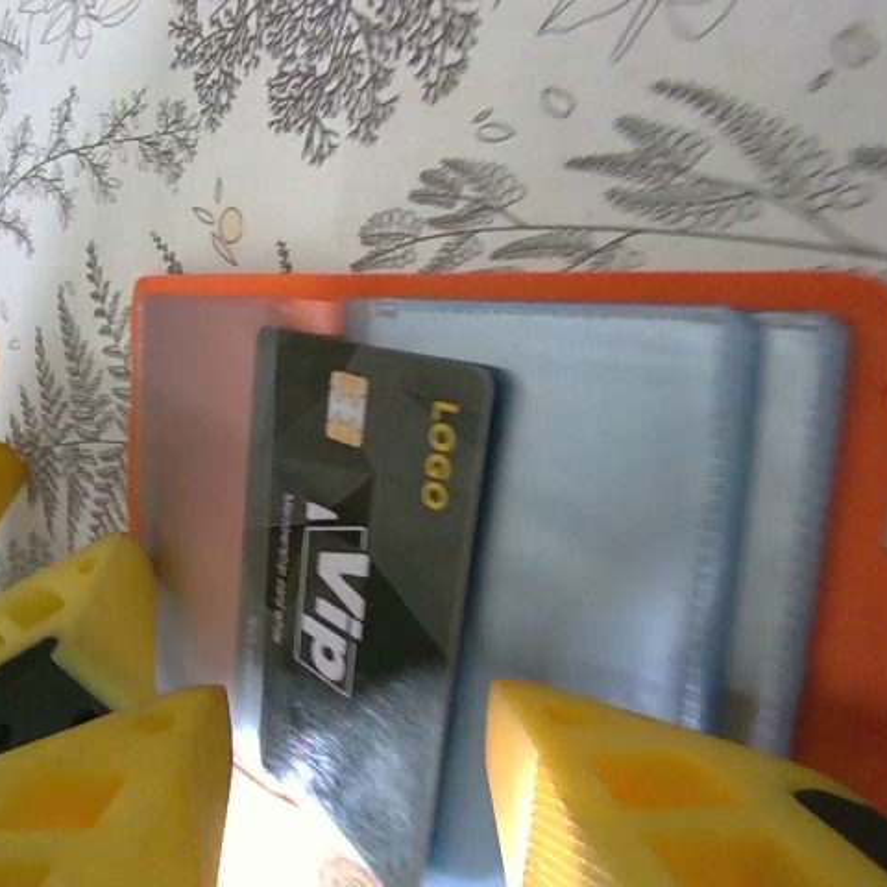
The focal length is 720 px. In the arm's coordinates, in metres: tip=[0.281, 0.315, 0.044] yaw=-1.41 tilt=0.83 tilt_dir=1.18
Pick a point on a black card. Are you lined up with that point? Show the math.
Black card: pixel (374, 536)
Spot straight below the gripper: (447, 675)
Offset right in the image ≈ -0.013 m
Offset up in the image ≈ 0.019 m
Image right, in the arm's axes = (cos(yaw), sin(yaw)) = (cos(-1.41), sin(-1.41)) = (0.160, -0.987)
Image up, in the arm's axes = (-sin(yaw), cos(yaw)) = (0.987, 0.160)
Move = offset right · image right + offset up · image up = -0.013 · (0.160, -0.987) + 0.019 · (0.987, 0.160) = (0.017, 0.016) m
Goal = tip + move = (0.281, 0.315) + (0.017, 0.016) = (0.298, 0.331) m
Length of the move = √(0.017² + 0.016²) = 0.023 m
Lined up (within 0.02 m)? 0.023 ≥ 0.02, so no
